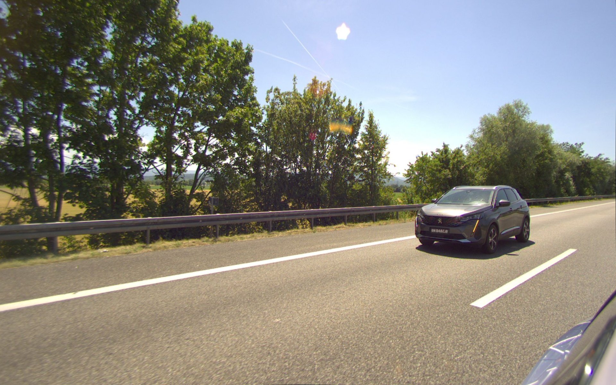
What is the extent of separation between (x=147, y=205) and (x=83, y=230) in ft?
12.4

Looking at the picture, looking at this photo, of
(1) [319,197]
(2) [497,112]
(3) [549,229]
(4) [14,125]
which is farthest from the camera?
(2) [497,112]

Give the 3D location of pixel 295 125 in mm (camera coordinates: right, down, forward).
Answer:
(-367, -2728, 14293)

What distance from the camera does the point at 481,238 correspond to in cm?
741

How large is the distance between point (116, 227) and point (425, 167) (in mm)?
23513

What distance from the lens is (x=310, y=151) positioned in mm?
17672

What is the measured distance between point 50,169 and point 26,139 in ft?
3.45

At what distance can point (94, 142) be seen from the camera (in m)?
10.5

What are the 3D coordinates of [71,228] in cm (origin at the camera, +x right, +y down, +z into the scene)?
(-534, 87, 730)

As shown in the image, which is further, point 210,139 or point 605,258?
point 210,139

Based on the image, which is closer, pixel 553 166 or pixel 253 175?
pixel 253 175

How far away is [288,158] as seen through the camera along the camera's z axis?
1579 centimetres

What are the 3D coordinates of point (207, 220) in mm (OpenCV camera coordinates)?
(-2849, 900, 9362)

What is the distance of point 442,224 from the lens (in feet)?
26.0

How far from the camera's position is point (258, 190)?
49.4ft

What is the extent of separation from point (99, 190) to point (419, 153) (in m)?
23.3

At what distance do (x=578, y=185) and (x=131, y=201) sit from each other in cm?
6828

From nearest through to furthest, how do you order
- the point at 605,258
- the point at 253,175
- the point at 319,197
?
the point at 605,258, the point at 253,175, the point at 319,197

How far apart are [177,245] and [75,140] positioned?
5265mm

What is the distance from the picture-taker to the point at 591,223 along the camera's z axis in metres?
13.8

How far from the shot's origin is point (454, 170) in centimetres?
2635

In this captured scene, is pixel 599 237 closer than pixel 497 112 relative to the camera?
Yes

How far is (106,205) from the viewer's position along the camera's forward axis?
34.0 ft
